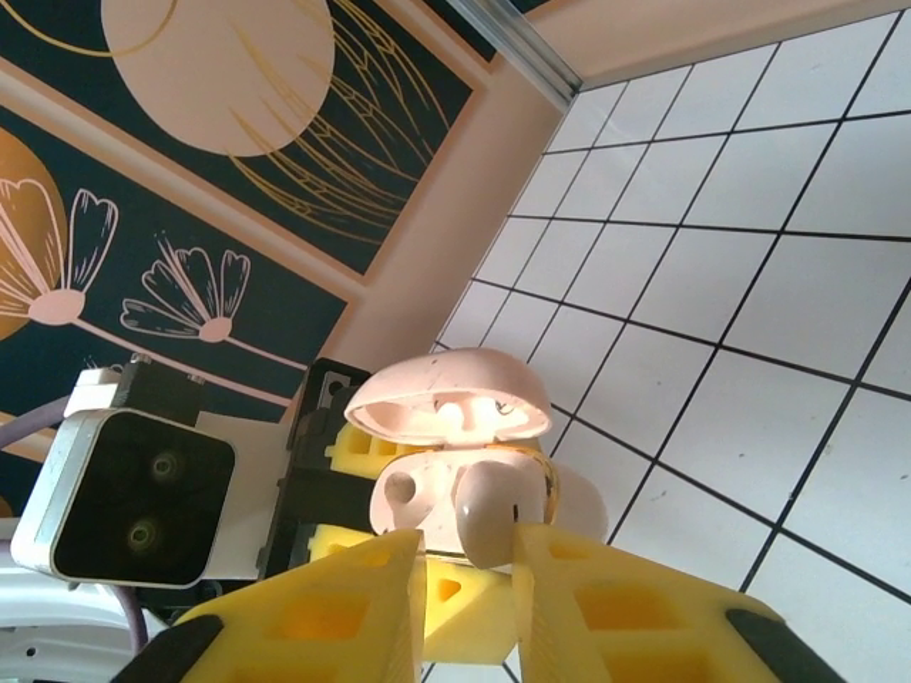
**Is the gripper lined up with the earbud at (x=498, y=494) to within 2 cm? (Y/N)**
Y

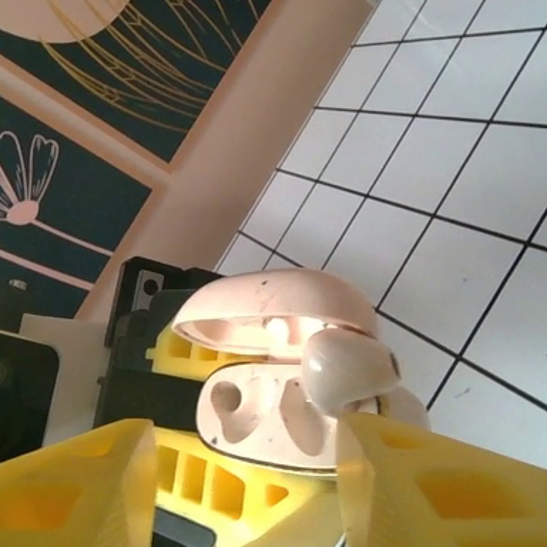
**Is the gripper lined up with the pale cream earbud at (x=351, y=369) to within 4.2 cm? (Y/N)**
Y

